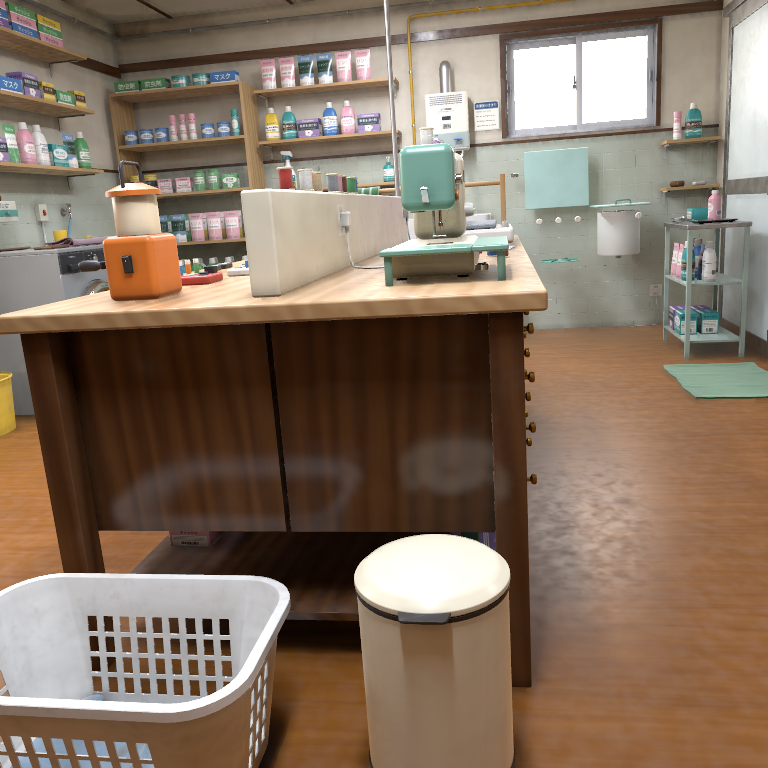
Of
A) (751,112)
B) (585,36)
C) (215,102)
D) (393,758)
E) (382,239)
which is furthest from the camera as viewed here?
(215,102)

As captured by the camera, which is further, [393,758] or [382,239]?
[382,239]

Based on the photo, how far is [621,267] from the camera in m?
5.204

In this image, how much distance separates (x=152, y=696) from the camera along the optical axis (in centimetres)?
142.9

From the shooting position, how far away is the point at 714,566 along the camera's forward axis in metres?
1.846

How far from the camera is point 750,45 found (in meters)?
4.111

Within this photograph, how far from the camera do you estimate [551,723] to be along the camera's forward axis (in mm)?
1332

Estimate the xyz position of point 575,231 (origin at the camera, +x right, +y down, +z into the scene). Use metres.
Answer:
(1.358, -1.081, 5.193)

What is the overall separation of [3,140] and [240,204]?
76.60 inches

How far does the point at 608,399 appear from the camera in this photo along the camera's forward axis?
3.421 meters

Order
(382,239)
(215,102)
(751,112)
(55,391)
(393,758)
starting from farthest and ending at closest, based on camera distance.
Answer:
(215,102), (751,112), (382,239), (55,391), (393,758)

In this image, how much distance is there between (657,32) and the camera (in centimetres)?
481.8

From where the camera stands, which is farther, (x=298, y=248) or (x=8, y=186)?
(x=8, y=186)

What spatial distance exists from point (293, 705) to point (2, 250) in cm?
328.2

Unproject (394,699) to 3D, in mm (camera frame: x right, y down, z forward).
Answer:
(16, 482, 1120)

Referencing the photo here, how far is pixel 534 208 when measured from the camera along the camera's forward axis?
5082mm

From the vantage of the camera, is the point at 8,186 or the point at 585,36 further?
the point at 585,36

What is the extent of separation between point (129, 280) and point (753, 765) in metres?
1.432

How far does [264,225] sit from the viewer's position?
4.478 feet

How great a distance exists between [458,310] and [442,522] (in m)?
0.444

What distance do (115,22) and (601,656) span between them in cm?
550.2

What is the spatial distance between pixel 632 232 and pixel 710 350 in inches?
37.55

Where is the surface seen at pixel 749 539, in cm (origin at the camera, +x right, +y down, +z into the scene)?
(98.5, 41.9, 197.4)
